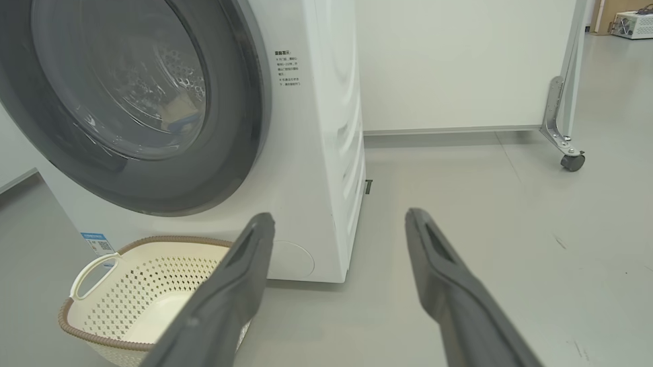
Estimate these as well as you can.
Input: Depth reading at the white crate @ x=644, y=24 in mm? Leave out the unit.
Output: 2170
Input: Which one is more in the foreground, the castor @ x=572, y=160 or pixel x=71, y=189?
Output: pixel x=71, y=189
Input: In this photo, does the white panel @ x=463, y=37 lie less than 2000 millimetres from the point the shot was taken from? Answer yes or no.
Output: yes
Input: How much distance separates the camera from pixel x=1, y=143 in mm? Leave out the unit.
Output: 1231
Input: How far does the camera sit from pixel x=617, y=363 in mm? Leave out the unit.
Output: 486
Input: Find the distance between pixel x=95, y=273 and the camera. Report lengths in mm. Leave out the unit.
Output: 619
